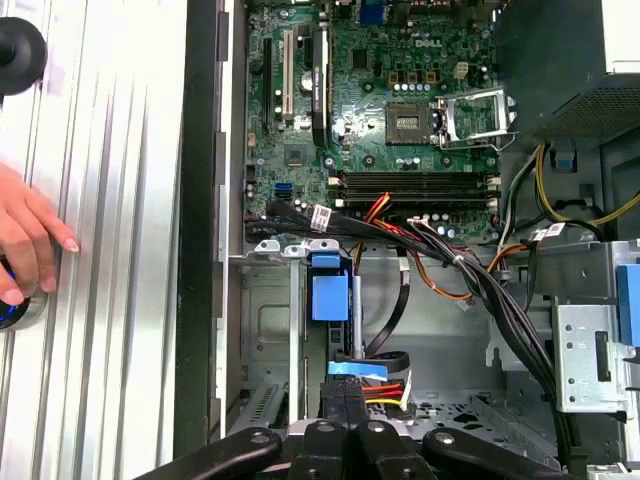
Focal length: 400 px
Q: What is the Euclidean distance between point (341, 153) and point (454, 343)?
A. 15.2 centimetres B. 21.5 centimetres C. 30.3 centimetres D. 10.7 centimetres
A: B
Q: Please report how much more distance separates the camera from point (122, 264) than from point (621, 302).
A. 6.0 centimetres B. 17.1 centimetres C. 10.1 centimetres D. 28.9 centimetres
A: B
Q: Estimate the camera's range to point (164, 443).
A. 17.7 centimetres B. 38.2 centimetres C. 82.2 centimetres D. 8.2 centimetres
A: B
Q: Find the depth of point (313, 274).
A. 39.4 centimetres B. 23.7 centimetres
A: B
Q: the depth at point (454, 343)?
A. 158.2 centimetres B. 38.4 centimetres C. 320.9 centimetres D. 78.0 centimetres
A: B
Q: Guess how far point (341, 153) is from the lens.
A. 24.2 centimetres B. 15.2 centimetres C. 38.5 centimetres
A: C
